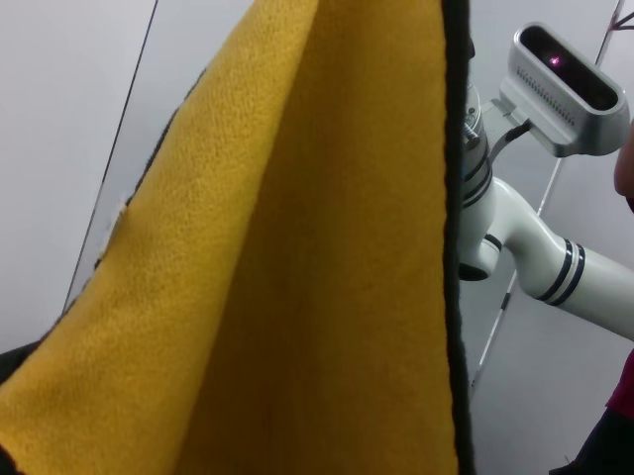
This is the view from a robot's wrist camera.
The range from the camera to the spot at pixel (54, 90) is 67.9 cm.
Measured from the camera, the spot at pixel (59, 255) is 78.2 cm away.
The camera sees the spot at pixel (56, 305) at a depth of 80.7 cm.
When the spot at pixel (607, 43) and the spot at pixel (42, 153) are compared by camera distance, the farther is the spot at pixel (607, 43).
Between the spot at pixel (491, 38) and the spot at pixel (607, 43), the distance is 21.4 cm.
The estimated depth of the spot at pixel (491, 38) from the camera is 104.0 cm.
